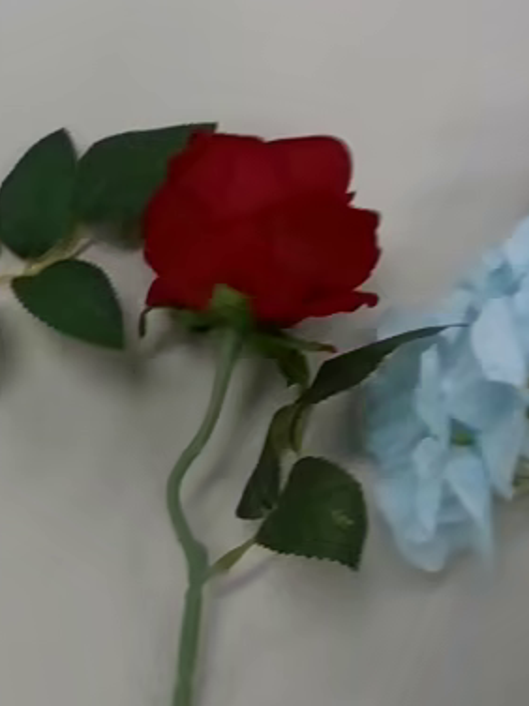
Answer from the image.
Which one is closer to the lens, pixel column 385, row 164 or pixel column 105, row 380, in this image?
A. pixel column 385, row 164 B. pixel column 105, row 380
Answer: B
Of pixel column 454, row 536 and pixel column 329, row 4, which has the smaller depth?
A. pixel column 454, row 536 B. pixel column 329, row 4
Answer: A
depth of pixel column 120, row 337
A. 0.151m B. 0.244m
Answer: B
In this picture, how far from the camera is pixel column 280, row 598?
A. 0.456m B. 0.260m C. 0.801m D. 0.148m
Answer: B
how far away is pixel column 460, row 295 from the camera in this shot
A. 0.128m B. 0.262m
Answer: B
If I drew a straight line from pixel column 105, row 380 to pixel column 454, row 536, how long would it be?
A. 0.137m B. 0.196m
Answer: A
